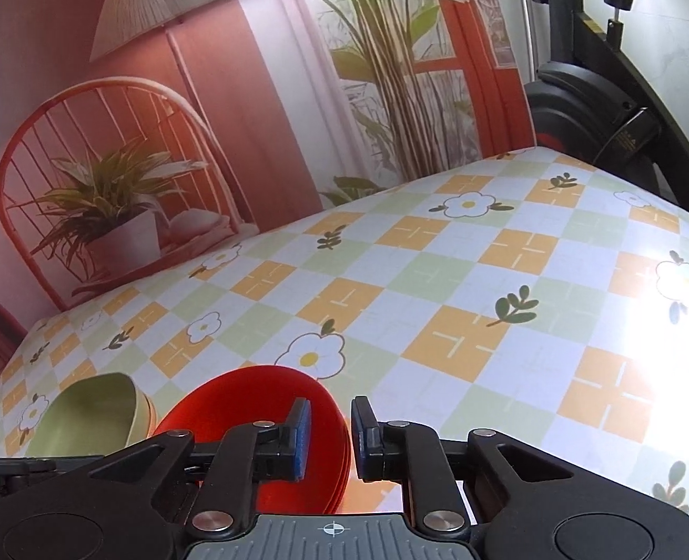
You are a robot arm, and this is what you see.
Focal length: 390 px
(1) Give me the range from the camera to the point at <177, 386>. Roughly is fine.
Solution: Approximately 12 in.
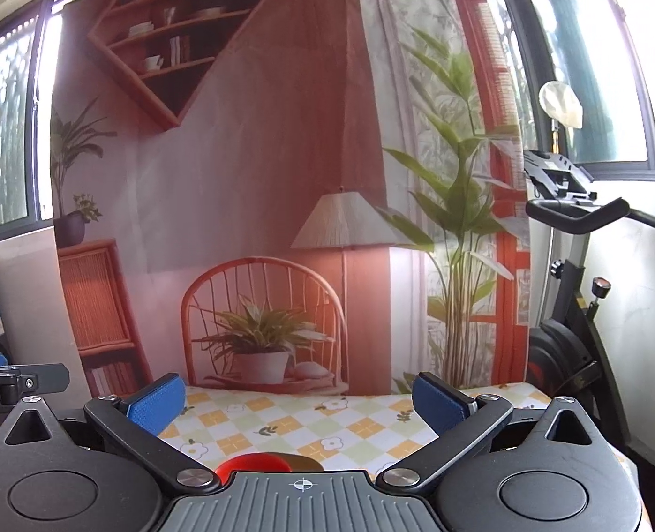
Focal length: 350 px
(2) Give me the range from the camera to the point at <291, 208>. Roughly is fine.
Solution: Approximately 31 in.
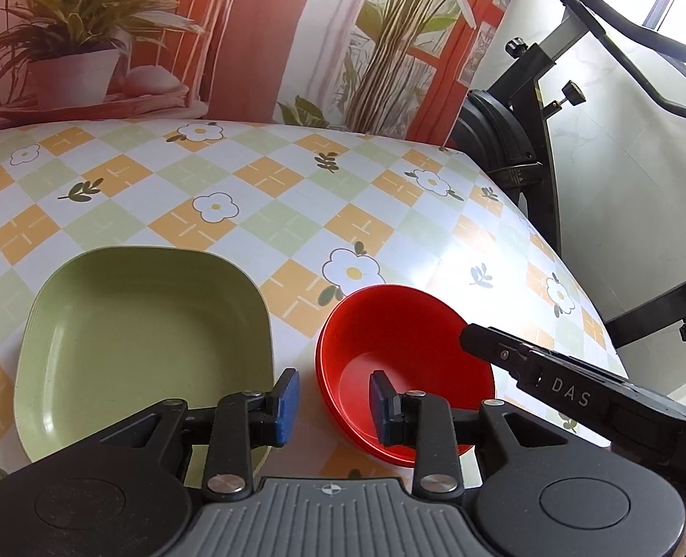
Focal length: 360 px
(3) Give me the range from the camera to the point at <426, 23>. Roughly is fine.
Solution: Approximately 20 in.
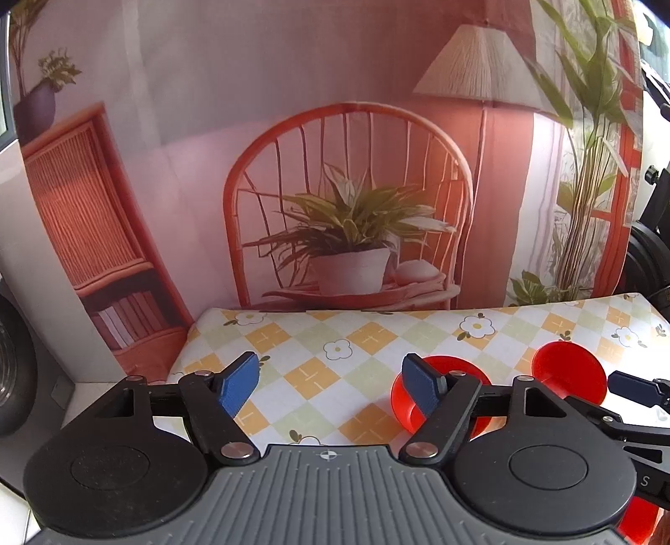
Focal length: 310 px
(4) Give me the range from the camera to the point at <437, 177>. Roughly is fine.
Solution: Approximately 18 in.
